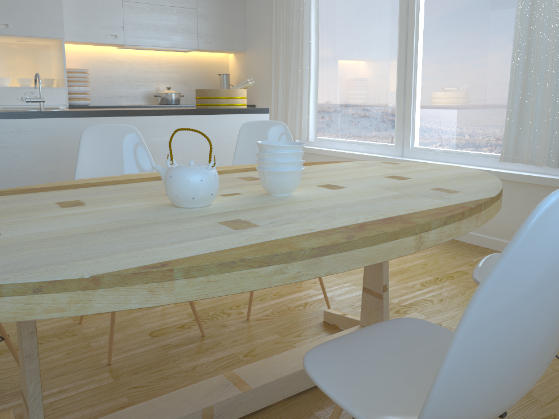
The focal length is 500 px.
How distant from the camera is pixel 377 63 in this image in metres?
4.18

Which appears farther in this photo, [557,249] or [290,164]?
[290,164]

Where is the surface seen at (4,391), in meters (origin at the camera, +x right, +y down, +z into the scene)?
(-0.97, 0.64, 1.81)

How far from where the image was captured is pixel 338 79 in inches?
181

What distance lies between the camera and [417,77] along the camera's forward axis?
12.6 ft

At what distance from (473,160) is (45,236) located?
3.11 m

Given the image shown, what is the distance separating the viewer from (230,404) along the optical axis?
1.61 metres

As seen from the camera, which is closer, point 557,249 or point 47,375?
point 557,249

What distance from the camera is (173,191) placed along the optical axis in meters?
1.32

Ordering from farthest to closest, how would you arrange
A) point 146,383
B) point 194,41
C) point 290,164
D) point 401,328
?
point 194,41 > point 146,383 > point 290,164 > point 401,328

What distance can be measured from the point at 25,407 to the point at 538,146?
9.43 feet

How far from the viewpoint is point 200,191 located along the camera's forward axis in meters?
1.32

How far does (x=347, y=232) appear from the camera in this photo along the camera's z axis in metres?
1.10

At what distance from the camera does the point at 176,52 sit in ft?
18.3

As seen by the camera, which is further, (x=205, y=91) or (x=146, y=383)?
(x=205, y=91)

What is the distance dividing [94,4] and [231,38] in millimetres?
1508

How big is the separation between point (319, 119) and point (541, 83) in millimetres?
2300

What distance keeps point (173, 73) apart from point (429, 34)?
119 inches

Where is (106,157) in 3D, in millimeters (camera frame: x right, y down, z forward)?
(-799, -240, 2300)

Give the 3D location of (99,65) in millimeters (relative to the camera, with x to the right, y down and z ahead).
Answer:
(-1873, -1497, 5140)

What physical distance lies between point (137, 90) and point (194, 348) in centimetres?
399

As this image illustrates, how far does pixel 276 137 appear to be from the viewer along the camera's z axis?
2.72 metres

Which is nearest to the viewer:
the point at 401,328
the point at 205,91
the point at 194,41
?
the point at 401,328
